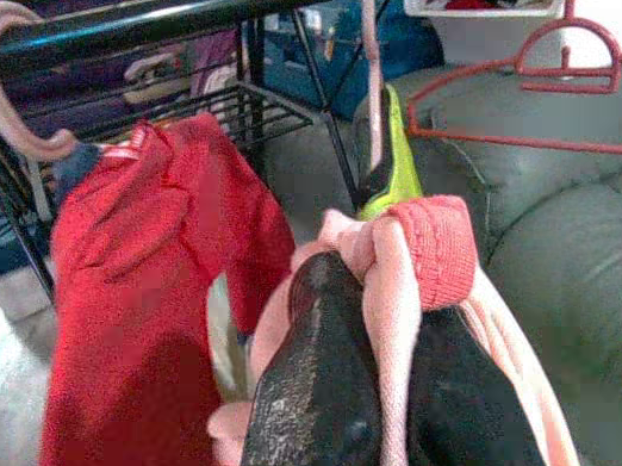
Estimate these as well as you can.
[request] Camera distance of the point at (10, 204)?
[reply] 25.5 inches
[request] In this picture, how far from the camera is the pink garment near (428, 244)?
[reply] 2.6 inches
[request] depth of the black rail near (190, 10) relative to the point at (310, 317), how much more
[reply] 5.4 inches
